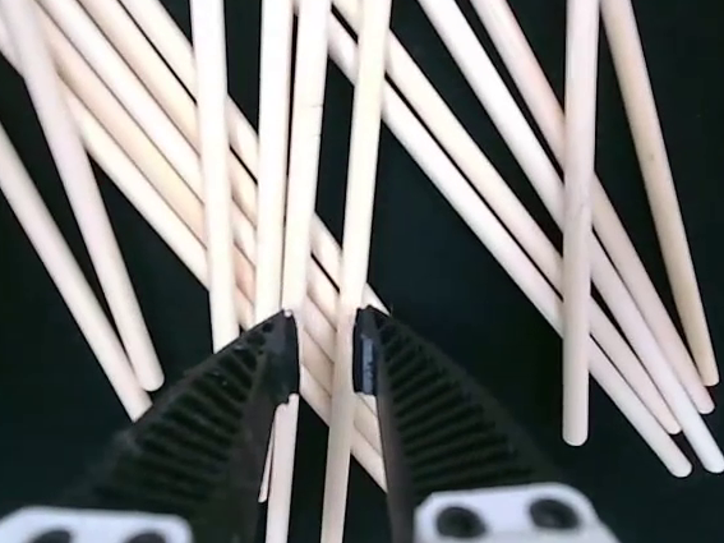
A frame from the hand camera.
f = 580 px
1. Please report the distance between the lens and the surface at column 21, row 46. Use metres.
0.109 metres
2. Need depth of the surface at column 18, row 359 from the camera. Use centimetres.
13.3 centimetres
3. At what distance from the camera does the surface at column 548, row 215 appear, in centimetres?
13.8 centimetres
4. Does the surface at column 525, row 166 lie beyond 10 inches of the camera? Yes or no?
no
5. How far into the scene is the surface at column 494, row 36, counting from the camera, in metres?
0.119 metres
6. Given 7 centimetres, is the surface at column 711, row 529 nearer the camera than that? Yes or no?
no
